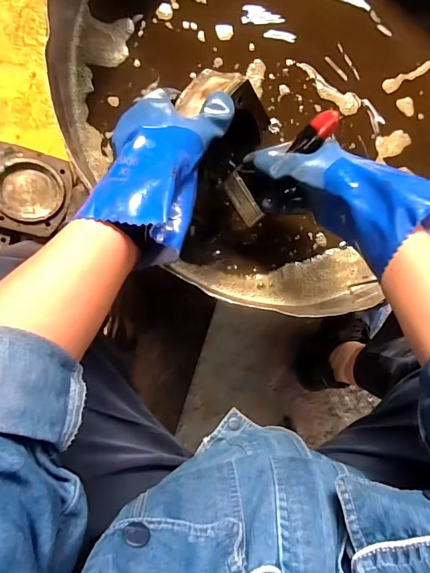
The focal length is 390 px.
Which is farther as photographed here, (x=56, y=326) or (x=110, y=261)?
(x=110, y=261)

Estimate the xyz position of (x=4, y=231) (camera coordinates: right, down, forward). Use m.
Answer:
(-0.401, -0.113, 0.803)

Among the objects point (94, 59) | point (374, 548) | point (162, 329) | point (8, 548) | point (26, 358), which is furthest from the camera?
point (162, 329)

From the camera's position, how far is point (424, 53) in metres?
0.537

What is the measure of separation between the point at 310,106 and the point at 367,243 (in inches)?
10.31

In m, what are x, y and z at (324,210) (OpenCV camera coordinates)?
(0.121, -0.085, 0.410)

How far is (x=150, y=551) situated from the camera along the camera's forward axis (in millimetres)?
236

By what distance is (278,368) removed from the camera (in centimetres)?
87.1

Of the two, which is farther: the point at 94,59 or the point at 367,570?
the point at 94,59

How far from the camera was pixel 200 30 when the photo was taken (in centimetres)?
50.1

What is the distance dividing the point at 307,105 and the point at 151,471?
0.500 m

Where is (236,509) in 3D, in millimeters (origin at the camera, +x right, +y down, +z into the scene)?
(17, 154, 279)

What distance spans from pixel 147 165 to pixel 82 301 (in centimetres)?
12.7

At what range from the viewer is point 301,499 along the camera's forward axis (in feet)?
0.876

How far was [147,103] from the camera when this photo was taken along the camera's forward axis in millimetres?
412

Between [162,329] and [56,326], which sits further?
[162,329]

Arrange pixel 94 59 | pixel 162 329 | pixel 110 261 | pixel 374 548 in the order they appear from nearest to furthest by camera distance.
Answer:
pixel 374 548 → pixel 110 261 → pixel 94 59 → pixel 162 329

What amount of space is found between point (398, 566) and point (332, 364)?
56.1 centimetres

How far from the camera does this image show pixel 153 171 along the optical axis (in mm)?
334

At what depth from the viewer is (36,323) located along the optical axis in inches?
11.22

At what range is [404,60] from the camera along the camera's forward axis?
0.536m

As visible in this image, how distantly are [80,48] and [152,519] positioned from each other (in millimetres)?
518

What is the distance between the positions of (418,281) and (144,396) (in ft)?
2.279
